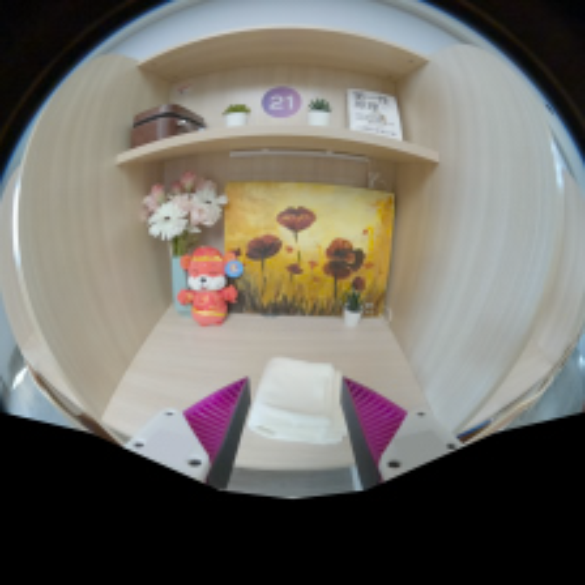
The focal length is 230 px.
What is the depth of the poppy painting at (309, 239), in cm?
67.9
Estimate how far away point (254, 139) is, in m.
0.39
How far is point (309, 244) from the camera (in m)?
0.63
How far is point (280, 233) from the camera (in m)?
0.62
